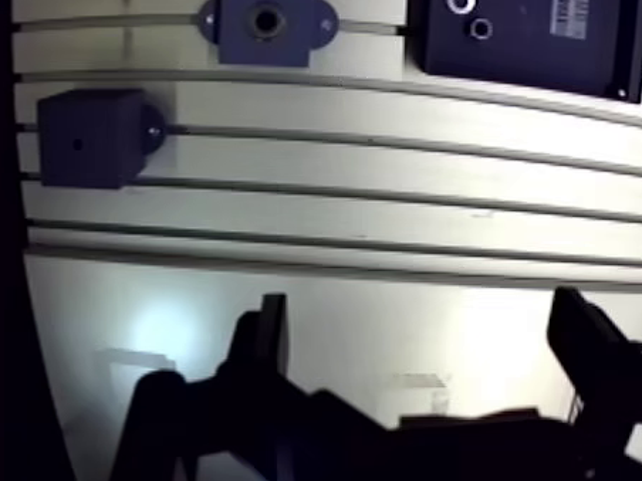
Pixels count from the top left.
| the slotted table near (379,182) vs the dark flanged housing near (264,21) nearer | the dark flanged housing |
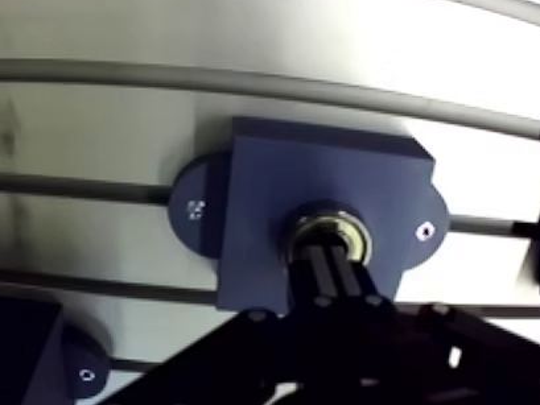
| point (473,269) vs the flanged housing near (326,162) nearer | the flanged housing near (326,162) |
